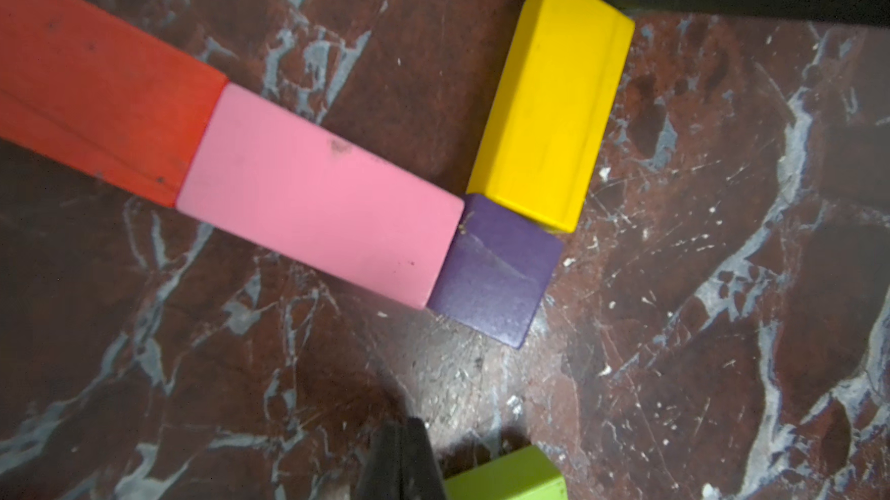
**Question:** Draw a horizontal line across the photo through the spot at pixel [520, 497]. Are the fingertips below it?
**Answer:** No.

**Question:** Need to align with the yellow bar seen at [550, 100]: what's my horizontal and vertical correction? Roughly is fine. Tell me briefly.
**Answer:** Approximately 4 cm to the right and 8 cm up.

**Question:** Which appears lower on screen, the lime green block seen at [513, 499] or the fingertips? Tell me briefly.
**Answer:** In the image, the lime green block seen at [513, 499] appears lower than the fingertips.

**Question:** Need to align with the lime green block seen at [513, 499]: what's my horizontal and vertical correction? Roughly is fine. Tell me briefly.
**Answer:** Approximately 3 cm to the right and 1 cm down.

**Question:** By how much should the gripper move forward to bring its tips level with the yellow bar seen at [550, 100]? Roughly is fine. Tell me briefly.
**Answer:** Roughly 4 cm.

